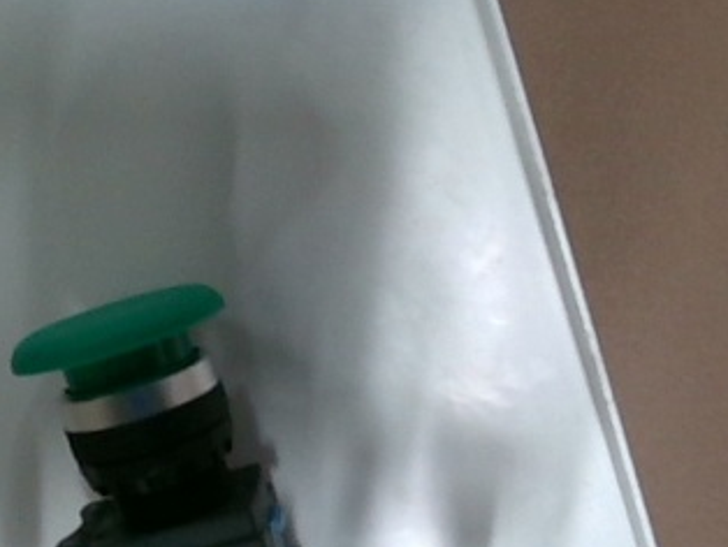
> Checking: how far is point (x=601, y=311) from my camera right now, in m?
~0.257 meters
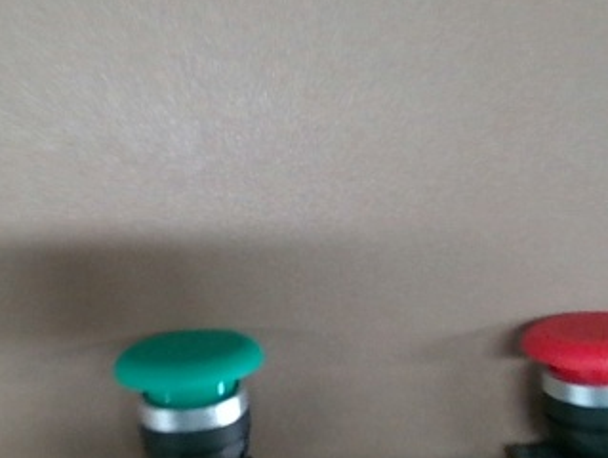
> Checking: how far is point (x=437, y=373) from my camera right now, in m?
~0.225 meters
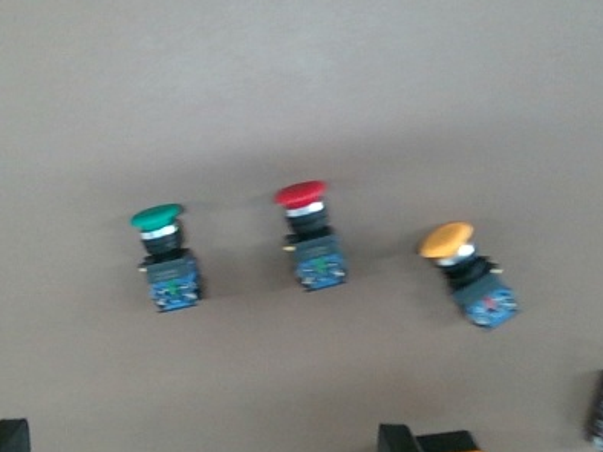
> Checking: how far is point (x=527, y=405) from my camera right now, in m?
~0.507 meters
